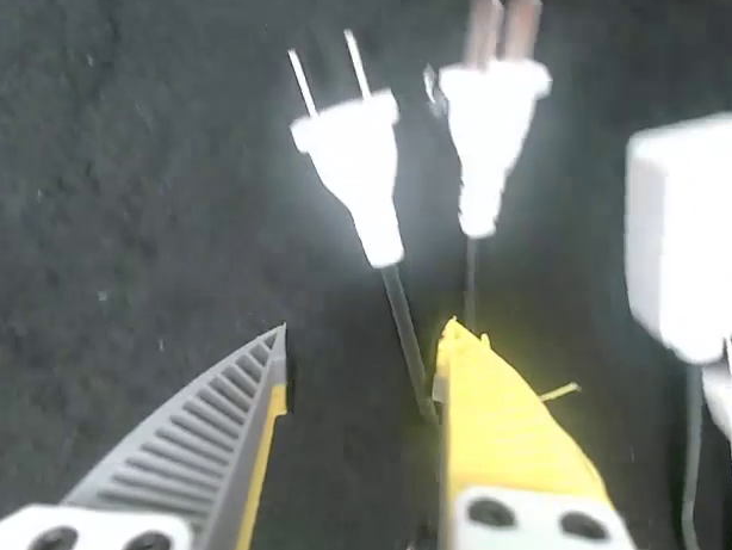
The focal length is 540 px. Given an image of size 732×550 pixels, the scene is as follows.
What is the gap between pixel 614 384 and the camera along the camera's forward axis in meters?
0.149

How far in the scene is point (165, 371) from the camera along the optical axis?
0.507ft

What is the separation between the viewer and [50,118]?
132 mm

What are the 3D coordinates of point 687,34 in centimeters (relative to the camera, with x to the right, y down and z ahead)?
(7.5, -5.6, 12.7)

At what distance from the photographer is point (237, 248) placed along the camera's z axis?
0.143 m

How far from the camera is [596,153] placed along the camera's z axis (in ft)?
0.446

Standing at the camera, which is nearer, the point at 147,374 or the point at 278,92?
the point at 278,92

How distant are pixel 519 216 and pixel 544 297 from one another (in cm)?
2.3

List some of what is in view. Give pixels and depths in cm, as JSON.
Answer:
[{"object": "white outlet block", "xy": [684, 236], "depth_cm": 11.2}]

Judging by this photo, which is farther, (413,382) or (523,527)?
(413,382)

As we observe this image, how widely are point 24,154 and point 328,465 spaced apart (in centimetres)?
11.7

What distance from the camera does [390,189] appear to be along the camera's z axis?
0.376ft

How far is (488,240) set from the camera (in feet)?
0.464

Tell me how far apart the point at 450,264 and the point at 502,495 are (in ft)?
0.245

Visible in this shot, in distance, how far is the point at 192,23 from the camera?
0.125 meters

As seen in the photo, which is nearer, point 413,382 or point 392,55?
point 392,55

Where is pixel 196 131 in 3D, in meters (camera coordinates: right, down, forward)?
(-0.042, -0.036, 0.133)

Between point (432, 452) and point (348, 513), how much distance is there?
0.102 feet
